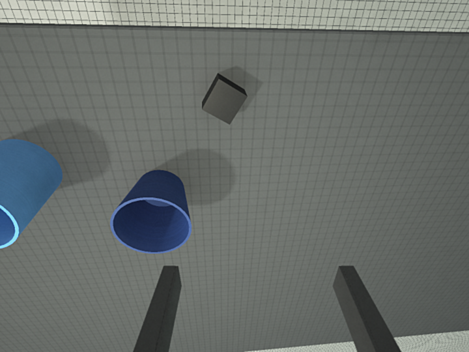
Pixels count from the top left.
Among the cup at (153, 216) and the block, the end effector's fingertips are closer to the block.
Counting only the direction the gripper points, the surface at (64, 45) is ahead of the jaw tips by 212 millimetres.
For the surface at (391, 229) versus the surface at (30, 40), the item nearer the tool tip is the surface at (30, 40).
